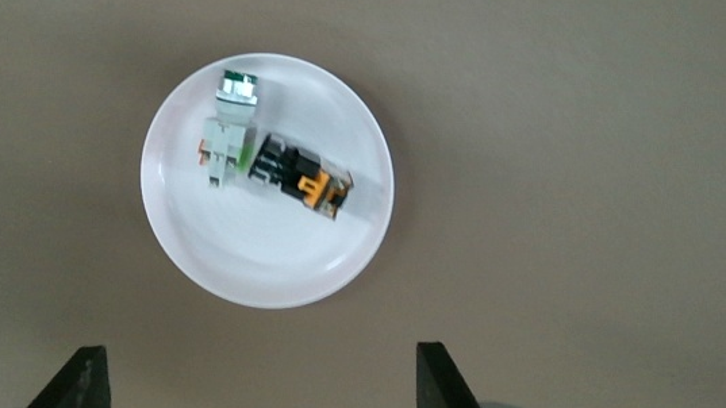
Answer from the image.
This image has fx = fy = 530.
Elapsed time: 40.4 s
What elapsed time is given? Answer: 40.4 s
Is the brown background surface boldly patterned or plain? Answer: The brown background surface is plain, with no bold pattern.
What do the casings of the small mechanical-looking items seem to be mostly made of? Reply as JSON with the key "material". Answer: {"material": "plastic"}
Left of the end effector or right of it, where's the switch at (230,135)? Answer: left
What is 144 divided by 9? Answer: 144 divided by 9 is 16.
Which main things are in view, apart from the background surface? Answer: A white plate, two switch-like parts, two dark gripper fingers
